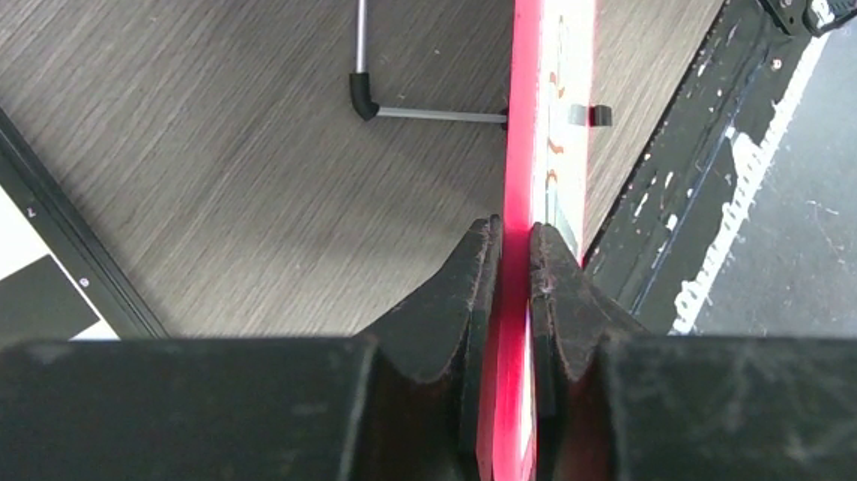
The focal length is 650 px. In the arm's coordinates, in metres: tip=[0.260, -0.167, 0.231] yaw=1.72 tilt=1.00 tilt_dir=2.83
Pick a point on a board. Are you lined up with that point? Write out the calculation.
Board: pixel (3, 273)
Going straight down, the gripper lands at: (277, 186)
Gap right in the picture ~ -0.110 m
Gap up in the picture ~ -0.029 m
Picture right, in the arm's axes = (cos(yaw), sin(yaw)) = (cos(1.72), sin(1.72)) = (-0.149, 0.989)
Picture up, in the arm's axes = (-sin(yaw), cos(yaw)) = (-0.989, -0.149)
Move = gap right * picture right + gap up * picture up = -0.110 * (-0.149, 0.989) + (-0.029) * (-0.989, -0.149) = (0.045, -0.104) m
Target = tip + move = (0.260, -0.167) + (0.045, -0.104) = (0.305, -0.271) m
Length of the move = sqrt(0.045**2 + (-0.104)**2) = 0.113 m
Lined up (within 0.02 m)? 0.113 >= 0.02, so no
